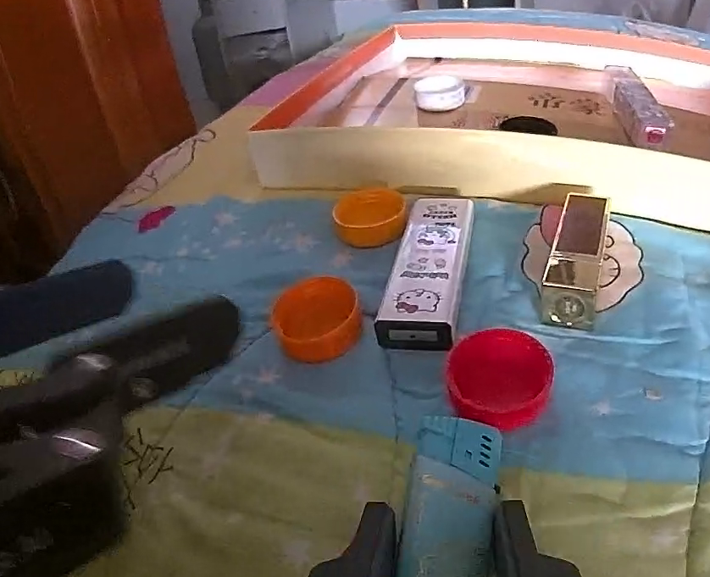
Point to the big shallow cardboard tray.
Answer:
(543, 185)

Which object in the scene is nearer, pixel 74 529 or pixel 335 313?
pixel 74 529

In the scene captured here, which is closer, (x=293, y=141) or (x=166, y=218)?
(x=293, y=141)

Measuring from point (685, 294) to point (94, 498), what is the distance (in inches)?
7.27

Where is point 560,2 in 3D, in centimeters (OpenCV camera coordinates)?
(73.2, -116.8, 173.7)

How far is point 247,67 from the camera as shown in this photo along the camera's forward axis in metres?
2.025

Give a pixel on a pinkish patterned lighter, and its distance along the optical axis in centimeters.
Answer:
[640, 113], 23.7 centimeters

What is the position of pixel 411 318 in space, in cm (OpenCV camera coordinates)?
(1.8, 0.9, 16.3)

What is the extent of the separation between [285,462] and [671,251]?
0.163 m

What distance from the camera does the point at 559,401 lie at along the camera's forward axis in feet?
0.456

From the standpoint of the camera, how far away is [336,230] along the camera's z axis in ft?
0.723

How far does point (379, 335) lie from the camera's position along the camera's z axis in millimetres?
169

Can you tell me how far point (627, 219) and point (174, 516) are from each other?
0.668 feet

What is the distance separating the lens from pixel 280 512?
5.18 inches

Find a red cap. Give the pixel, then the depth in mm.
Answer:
(501, 377), 144 mm

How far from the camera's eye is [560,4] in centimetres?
173.9

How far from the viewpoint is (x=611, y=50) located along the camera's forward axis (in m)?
0.343

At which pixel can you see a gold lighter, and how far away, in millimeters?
(577, 265), 160 millimeters

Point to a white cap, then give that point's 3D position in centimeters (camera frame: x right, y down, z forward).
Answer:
(439, 93), at (4.5, -11.6, 29.3)

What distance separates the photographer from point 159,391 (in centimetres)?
10.9

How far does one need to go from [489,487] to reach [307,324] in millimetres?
86

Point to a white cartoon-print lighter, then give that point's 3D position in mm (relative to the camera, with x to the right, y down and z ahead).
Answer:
(429, 278), at (25, -4, 177)

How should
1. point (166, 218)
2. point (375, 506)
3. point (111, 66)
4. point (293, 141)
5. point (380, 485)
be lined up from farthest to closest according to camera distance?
point (111, 66) → point (166, 218) → point (293, 141) → point (380, 485) → point (375, 506)
